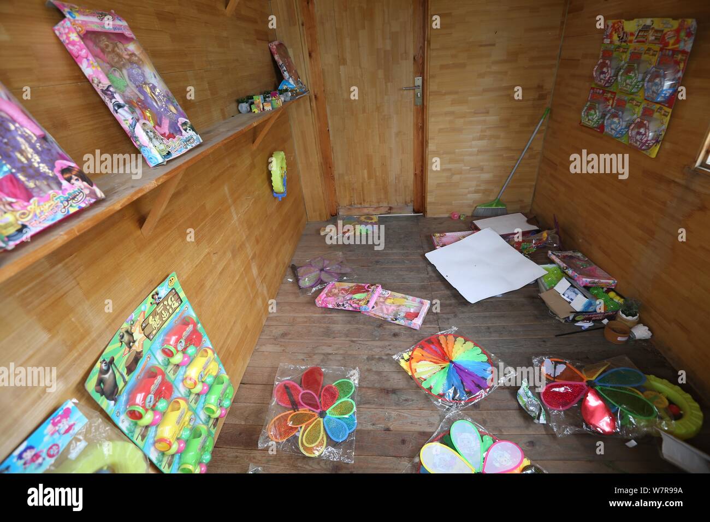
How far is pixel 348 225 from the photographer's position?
3365 mm

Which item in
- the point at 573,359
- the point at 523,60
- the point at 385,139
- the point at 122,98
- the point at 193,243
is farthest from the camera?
the point at 385,139

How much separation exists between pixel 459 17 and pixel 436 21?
170 mm

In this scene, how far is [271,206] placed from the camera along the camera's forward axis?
8.49 ft

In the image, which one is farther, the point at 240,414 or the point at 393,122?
the point at 393,122

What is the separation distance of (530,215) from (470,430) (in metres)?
2.38

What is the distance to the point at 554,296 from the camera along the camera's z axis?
2191 mm

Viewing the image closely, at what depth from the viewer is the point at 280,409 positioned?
5.76 feet

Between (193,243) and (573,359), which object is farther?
(573,359)

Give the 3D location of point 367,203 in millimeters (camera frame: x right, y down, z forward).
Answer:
(130, -602, 3617)

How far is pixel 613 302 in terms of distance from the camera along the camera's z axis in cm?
203

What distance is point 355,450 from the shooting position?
5.10 ft

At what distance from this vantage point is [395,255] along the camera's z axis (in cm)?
292

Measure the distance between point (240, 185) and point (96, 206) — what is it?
1.24 metres

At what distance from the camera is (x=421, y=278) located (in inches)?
102

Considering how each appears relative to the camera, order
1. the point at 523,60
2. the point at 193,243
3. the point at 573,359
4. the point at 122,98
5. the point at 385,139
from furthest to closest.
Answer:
the point at 385,139 > the point at 523,60 > the point at 573,359 > the point at 193,243 > the point at 122,98

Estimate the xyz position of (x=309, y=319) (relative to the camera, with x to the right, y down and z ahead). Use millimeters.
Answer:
(-306, 399, 2326)

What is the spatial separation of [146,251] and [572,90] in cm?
295

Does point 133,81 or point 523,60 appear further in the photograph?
point 523,60

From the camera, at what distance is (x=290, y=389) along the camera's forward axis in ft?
6.02

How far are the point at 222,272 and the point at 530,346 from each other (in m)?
1.75

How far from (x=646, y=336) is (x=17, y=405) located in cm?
263

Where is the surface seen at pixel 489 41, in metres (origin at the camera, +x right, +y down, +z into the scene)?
(1.05, -1.72, 2.69)
